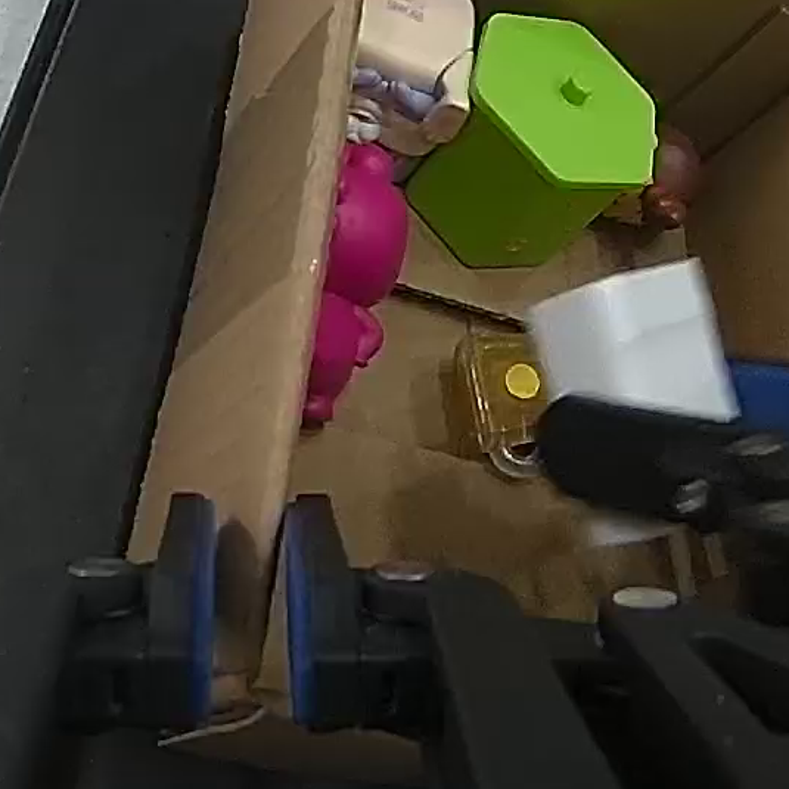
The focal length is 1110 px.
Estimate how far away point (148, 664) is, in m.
0.097
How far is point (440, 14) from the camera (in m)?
0.256
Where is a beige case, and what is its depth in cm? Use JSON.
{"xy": [412, 9], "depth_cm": 25.4}
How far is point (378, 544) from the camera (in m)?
0.239
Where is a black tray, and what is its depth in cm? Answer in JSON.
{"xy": [44, 217], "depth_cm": 25.4}
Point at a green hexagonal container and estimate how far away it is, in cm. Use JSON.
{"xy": [543, 145], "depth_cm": 24.3}
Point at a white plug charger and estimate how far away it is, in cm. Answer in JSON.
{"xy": [634, 336], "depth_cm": 17.3}
